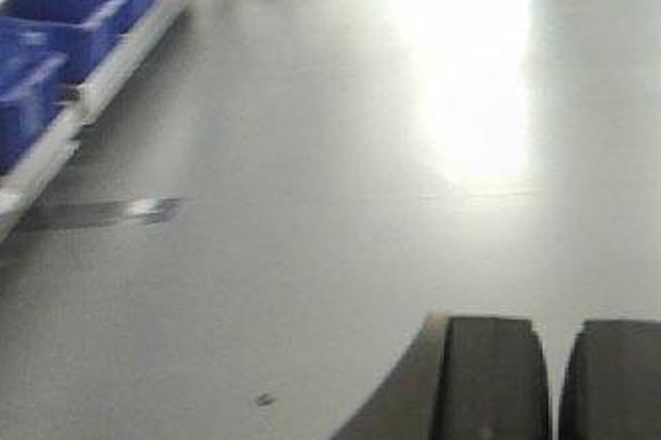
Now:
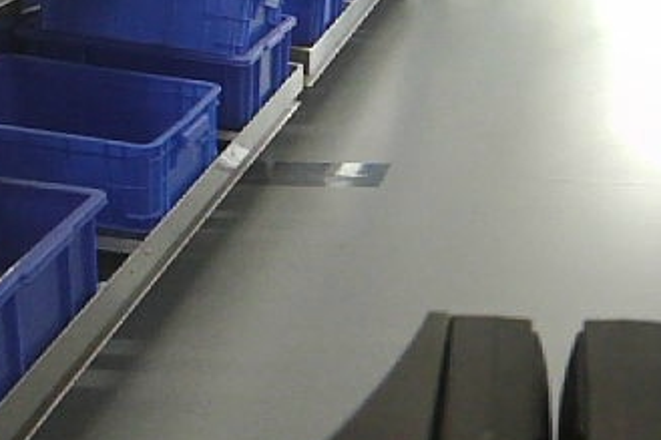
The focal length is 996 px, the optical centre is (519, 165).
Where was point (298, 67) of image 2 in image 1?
[68, 106]
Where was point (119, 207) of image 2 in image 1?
out of view
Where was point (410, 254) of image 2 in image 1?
[215, 288]
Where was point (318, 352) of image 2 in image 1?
[120, 399]
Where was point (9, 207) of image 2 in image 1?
out of view
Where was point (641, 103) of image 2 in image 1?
[444, 120]
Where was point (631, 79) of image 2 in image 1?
[432, 97]
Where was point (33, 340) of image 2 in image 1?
out of view
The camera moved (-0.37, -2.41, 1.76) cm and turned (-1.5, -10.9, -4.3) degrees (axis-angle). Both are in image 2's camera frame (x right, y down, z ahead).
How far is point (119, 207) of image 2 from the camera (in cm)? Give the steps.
Match in image 1: out of view, so can't triangulate
Depth by eye ≈ 164.0 cm
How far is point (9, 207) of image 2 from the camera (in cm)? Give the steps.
Match in image 1: out of view, so can't triangulate
Depth by eye ≈ 143.5 cm
